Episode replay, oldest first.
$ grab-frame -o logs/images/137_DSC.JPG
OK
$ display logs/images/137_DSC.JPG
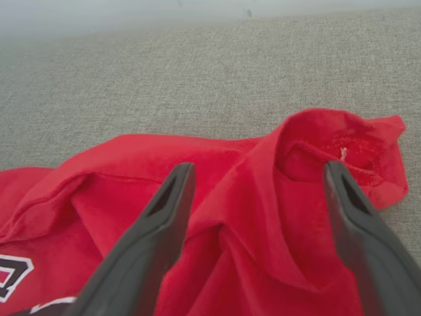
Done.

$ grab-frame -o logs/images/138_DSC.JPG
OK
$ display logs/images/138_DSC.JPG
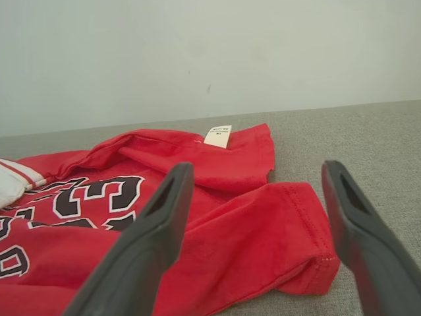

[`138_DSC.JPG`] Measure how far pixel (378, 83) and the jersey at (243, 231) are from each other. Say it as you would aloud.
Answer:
Fifty centimetres.
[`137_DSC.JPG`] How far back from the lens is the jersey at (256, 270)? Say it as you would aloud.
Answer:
Twelve centimetres.
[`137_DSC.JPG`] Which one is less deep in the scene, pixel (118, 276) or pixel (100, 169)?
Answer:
Pixel (118, 276).
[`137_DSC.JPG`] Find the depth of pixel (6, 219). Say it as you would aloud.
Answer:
Eighteen centimetres.
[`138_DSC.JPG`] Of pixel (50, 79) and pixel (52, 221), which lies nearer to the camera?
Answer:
Pixel (52, 221).
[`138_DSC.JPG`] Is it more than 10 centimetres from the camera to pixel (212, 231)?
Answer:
Yep.
